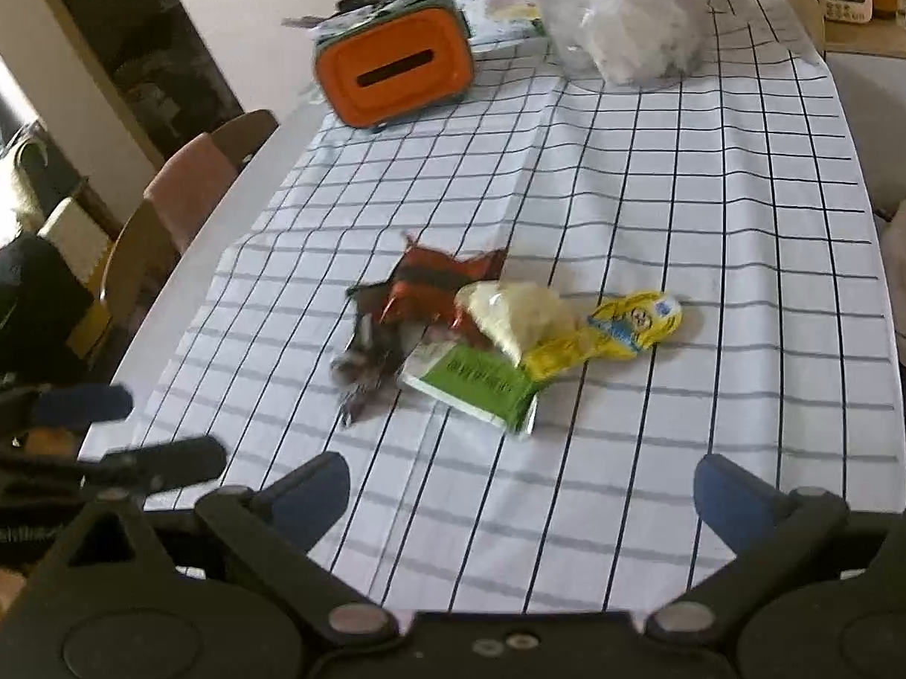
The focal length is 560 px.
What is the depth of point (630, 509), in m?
0.329
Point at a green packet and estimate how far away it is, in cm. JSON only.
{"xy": [483, 386], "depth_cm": 38.6}
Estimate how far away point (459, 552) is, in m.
0.338
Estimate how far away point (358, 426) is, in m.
0.415
